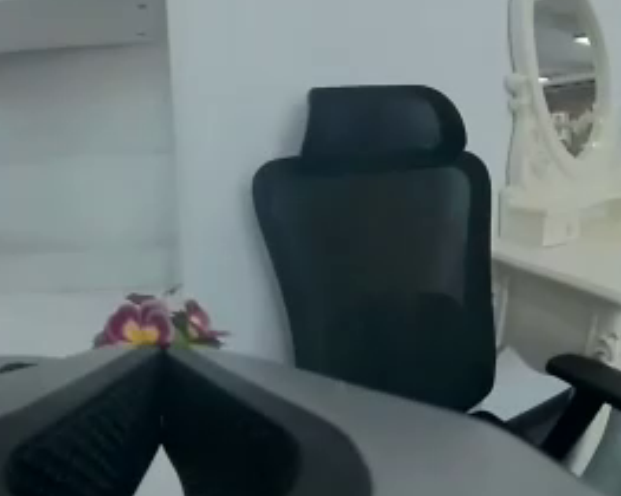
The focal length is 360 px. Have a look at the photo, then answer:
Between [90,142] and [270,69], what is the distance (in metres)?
0.40

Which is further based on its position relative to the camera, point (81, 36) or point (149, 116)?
point (149, 116)

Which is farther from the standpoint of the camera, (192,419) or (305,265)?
(305,265)

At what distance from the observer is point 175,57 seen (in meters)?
0.41

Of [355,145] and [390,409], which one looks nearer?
[390,409]

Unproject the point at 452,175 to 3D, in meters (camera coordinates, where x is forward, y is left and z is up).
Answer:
(0.768, -0.299, 0.139)

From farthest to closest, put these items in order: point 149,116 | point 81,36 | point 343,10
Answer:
point 343,10, point 149,116, point 81,36

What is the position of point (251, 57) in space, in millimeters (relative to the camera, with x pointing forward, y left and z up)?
(646, 98, 376)

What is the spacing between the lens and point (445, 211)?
768mm

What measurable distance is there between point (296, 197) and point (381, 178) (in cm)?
17.5

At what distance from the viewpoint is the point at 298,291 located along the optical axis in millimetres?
686

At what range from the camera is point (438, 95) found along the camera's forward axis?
736mm

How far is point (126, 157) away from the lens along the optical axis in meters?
0.62

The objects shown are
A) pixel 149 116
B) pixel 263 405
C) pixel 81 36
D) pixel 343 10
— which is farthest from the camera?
pixel 343 10

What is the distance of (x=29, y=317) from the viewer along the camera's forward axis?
19.27 inches

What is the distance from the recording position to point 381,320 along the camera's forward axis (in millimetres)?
746

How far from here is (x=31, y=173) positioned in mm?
540

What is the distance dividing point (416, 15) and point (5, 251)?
1.09 meters

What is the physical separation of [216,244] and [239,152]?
19.2 cm

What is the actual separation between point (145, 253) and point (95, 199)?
0.498 feet

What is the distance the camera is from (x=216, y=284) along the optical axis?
724 millimetres

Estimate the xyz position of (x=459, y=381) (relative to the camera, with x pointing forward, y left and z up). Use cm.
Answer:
(83.7, -34.0, -29.7)

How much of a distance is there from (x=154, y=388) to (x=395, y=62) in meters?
0.86
